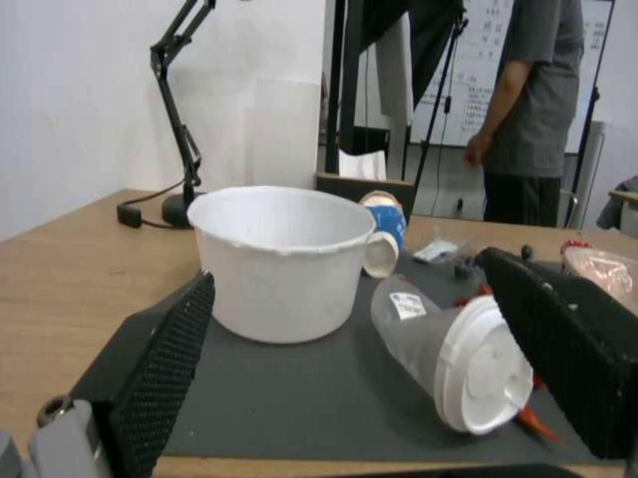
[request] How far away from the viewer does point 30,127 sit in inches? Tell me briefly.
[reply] Depth: 30.2 in.
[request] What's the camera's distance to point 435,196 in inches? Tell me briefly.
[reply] Around 117.7 in.
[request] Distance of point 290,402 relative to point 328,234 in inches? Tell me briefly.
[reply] About 9.1 in.
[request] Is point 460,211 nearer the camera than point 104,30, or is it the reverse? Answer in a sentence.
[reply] Point 104,30 is closer.
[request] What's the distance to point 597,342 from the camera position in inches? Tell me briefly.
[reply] 2.6 in from the camera.
